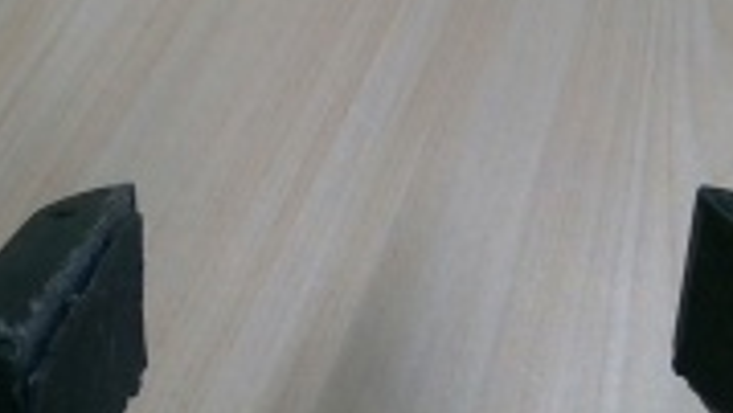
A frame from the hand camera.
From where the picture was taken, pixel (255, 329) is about 15.8 cm away.
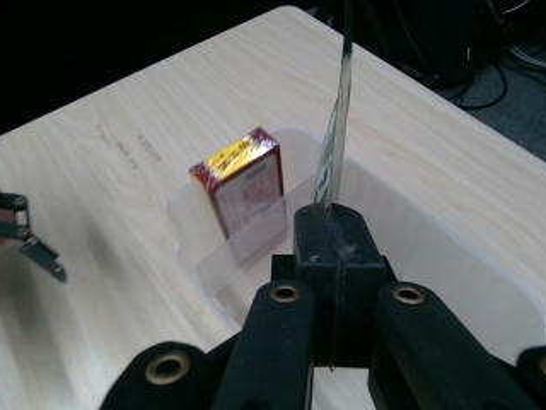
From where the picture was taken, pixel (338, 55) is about 49.8 cm away.
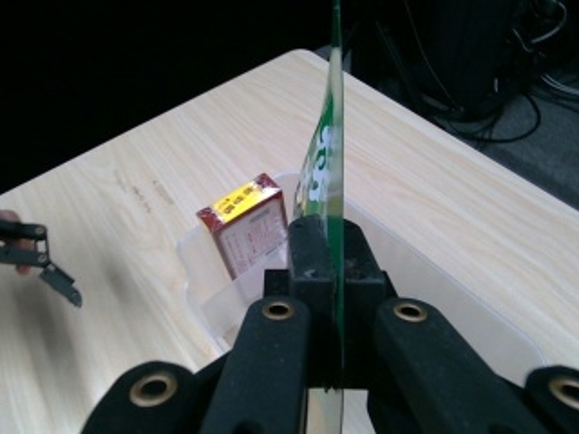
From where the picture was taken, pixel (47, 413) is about 32.3 cm away.
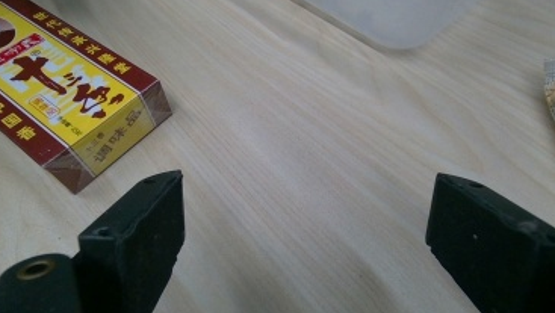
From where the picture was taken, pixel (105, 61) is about 15.2 cm away.
